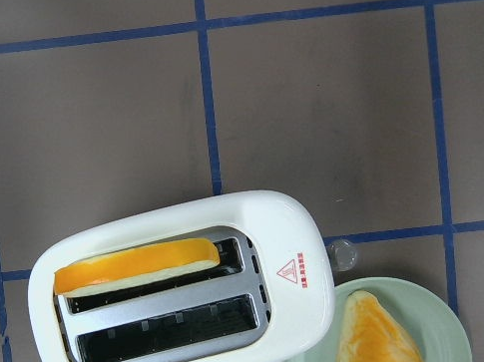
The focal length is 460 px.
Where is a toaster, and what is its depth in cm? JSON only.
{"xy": [250, 311], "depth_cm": 33.6}
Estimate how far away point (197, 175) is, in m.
0.487
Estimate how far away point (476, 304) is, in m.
0.494
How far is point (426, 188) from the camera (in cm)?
48.7
